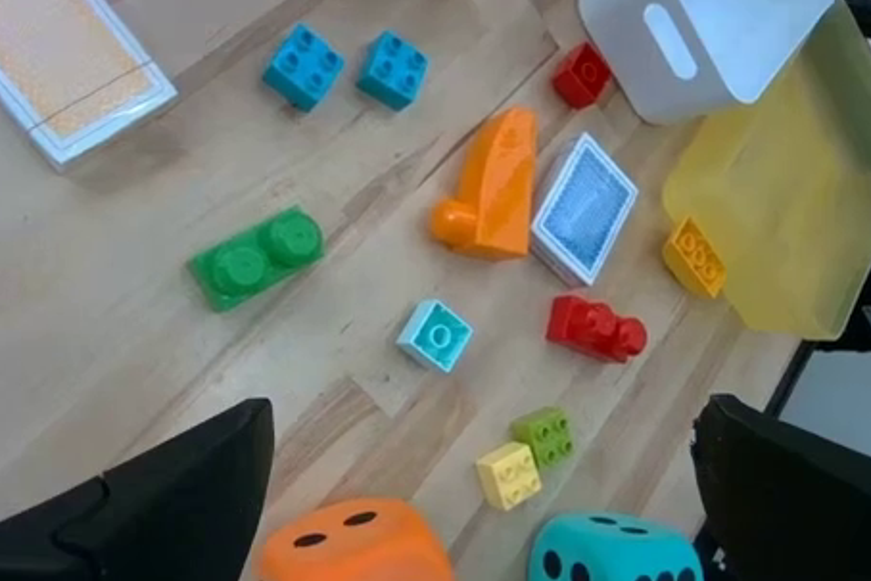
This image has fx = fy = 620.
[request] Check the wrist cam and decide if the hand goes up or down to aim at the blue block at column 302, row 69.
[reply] up
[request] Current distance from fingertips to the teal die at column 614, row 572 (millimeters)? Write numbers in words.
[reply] two hundred ninety-seven millimetres
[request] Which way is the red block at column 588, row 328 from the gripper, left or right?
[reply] right
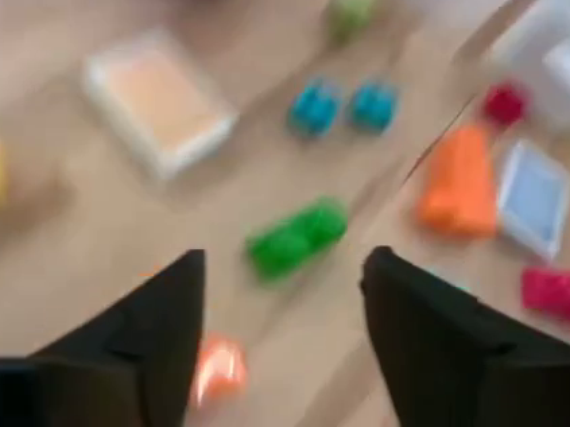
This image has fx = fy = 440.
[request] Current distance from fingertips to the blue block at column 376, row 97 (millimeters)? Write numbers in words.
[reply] two hundred eighty-two millimetres
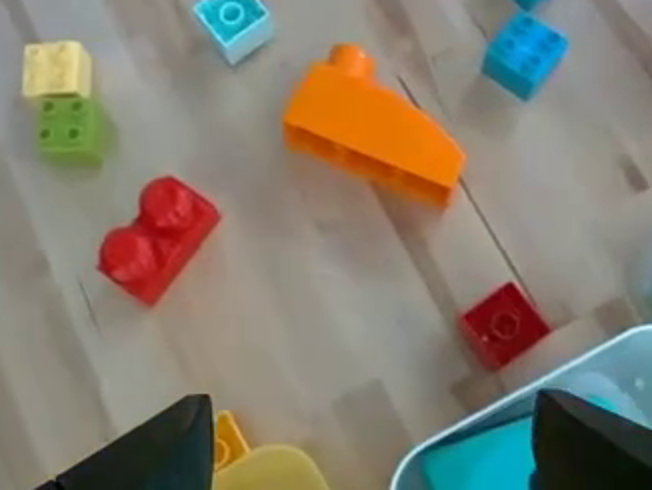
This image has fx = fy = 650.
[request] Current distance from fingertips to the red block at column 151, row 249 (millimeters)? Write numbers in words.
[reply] two hundred forty-two millimetres
